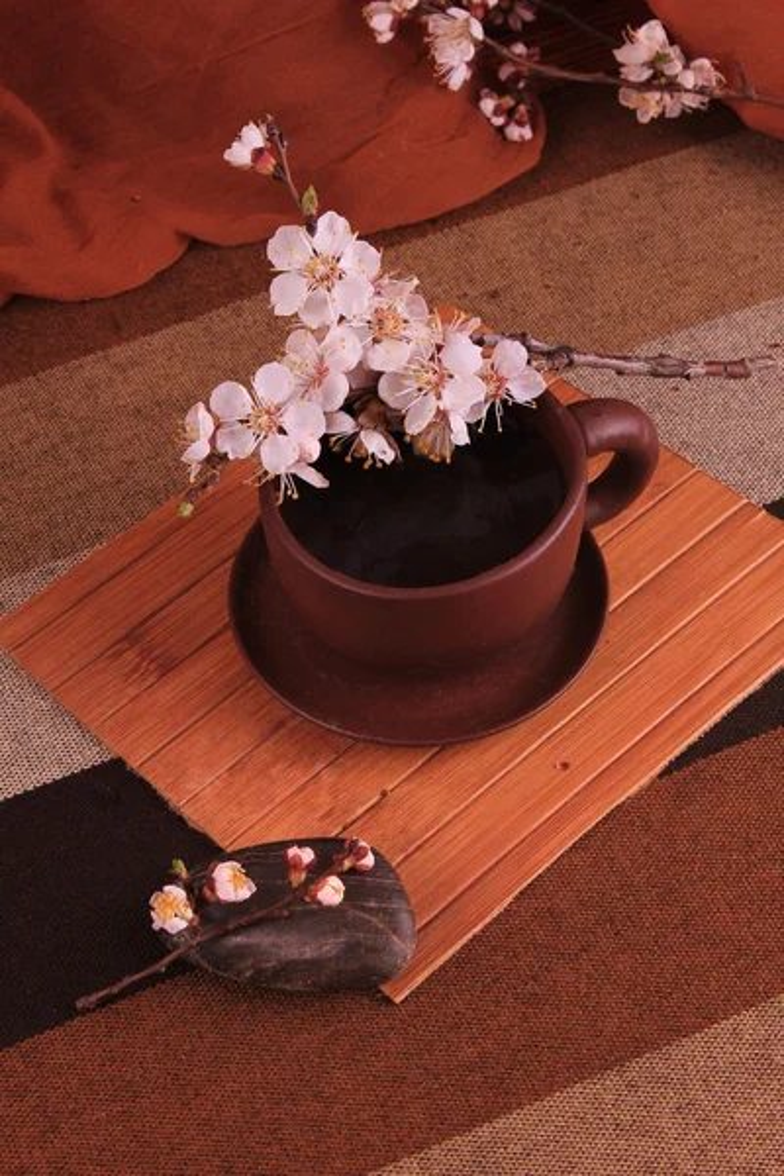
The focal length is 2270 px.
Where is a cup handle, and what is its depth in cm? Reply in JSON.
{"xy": [626, 451], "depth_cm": 72.2}
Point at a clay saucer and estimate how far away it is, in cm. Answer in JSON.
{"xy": [426, 688], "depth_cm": 73.4}
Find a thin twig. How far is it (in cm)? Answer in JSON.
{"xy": [210, 937], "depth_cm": 70.9}
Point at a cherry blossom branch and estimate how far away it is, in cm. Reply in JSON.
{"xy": [636, 363], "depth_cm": 73.2}
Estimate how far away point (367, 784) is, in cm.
73.5
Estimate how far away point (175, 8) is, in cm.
98.6
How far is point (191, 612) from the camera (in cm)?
78.1
